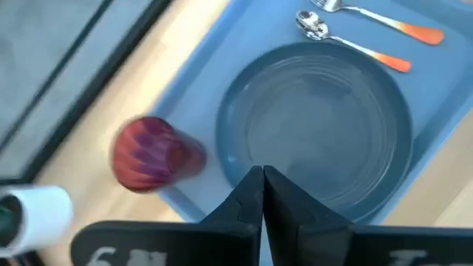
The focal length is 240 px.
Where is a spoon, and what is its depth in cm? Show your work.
Location: (314, 28)
Endpoints: (296, 17), (399, 71)
Apparent span = √((399 - 296)² + (71 - 17)²) = 116 px
Actual span ≈ 16.1 cm
Depth = focal length × actual span / apparent span = 240 × 16.1 / 116 = 33.3 cm
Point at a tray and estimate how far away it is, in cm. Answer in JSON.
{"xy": [253, 28], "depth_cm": 37.7}
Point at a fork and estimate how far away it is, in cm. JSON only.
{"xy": [429, 35], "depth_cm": 31.6}
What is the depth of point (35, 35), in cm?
156.1
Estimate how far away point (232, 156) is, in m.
0.35
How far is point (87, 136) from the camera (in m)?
0.43
